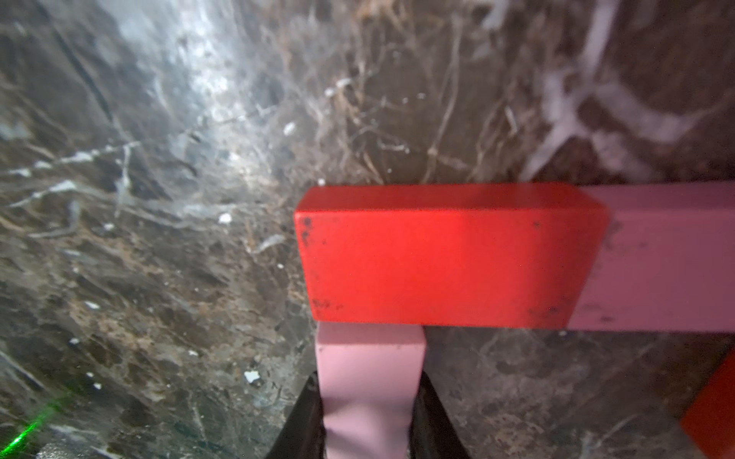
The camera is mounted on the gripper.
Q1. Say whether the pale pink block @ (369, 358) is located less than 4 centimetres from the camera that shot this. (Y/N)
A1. N.

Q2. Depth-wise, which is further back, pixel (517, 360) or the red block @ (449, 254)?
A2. That would be pixel (517, 360).

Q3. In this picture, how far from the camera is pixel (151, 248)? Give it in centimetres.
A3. Estimated at 7.9 centimetres.

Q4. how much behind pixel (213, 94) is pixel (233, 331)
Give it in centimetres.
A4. My estimate is 3.6 centimetres.

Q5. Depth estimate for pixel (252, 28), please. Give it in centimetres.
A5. I'd say 5.1 centimetres.

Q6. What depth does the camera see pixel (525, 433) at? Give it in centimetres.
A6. Roughly 10.9 centimetres from the viewpoint.

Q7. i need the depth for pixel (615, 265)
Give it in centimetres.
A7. It's roughly 5.2 centimetres from the lens.

